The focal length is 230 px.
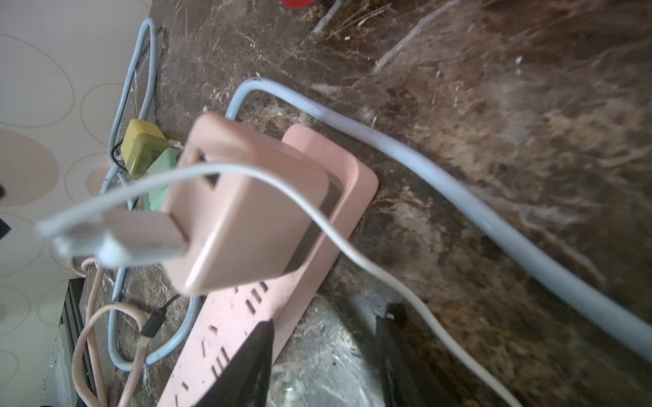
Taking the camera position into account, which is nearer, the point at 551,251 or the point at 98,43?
the point at 551,251

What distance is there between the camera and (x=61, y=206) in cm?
37.3

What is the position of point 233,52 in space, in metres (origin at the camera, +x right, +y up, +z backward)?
(-0.075, 0.115, -0.187)

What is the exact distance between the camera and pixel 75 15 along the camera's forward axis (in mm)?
318

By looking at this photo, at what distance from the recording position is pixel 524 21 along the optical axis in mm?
83

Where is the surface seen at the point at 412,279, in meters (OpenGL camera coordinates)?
(0.036, -0.030, -0.095)

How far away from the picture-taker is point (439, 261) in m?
0.090

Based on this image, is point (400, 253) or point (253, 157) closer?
point (253, 157)

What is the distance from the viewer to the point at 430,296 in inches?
3.56

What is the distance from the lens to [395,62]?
0.109 m

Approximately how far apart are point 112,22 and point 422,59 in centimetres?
48.1

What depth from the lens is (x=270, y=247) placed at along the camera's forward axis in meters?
0.074

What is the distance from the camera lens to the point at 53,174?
0.356 meters

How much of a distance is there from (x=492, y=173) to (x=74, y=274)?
629mm

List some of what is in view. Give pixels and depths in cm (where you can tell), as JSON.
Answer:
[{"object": "pink charger", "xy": [247, 218], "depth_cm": 6.0}, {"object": "white cable", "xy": [352, 253]}]

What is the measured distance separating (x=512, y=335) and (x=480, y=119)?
0.072 m

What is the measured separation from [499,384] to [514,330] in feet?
0.059
